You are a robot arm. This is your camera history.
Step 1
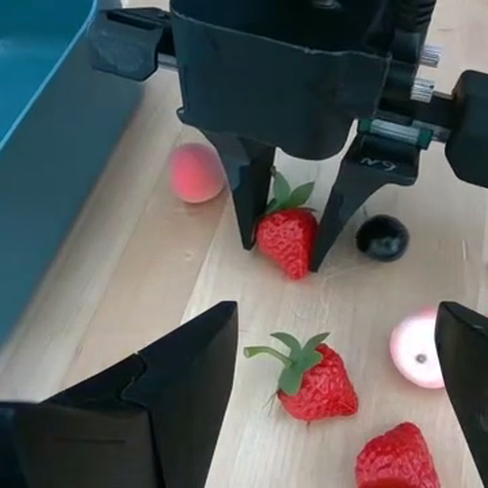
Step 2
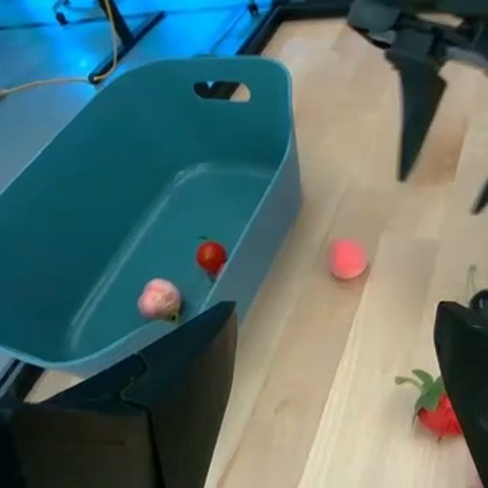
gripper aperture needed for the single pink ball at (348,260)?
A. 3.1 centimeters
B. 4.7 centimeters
A
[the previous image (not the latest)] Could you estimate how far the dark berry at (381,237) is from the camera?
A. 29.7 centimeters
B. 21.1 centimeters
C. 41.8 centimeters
B
